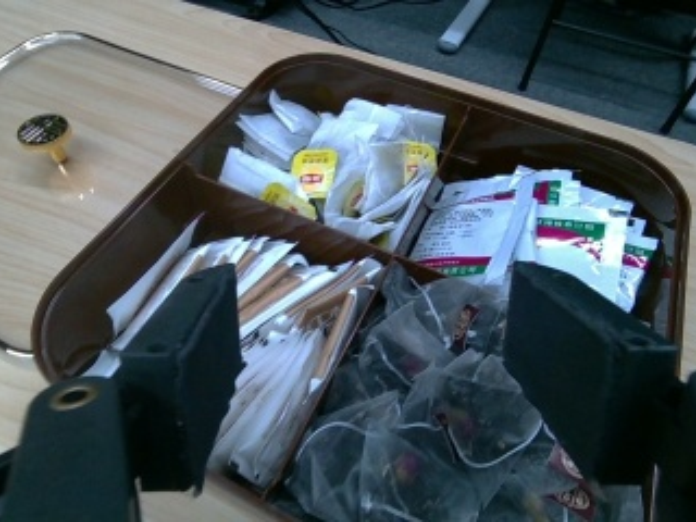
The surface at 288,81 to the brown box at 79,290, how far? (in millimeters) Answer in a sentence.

Taking depth into account, the surface at 288,81 and the brown box at 79,290 are 183 millimetres apart.

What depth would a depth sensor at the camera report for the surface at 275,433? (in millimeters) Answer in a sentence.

From the viewpoint of this photo, the surface at 275,433 is 187 millimetres away.

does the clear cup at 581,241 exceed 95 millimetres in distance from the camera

The camera can't see the clear cup from here.

